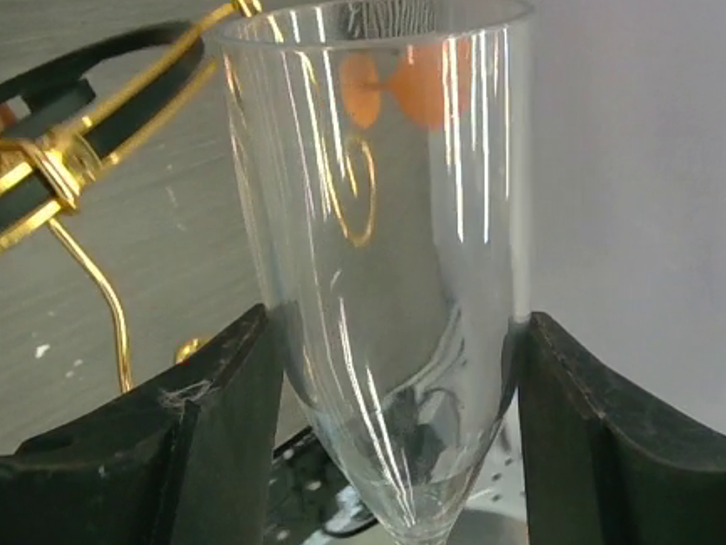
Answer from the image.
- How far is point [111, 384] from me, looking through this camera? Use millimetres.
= 530
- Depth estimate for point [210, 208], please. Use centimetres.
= 57.9
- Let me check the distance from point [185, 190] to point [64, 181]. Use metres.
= 0.362
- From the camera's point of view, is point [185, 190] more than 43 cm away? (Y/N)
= Y
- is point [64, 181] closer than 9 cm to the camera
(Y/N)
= N
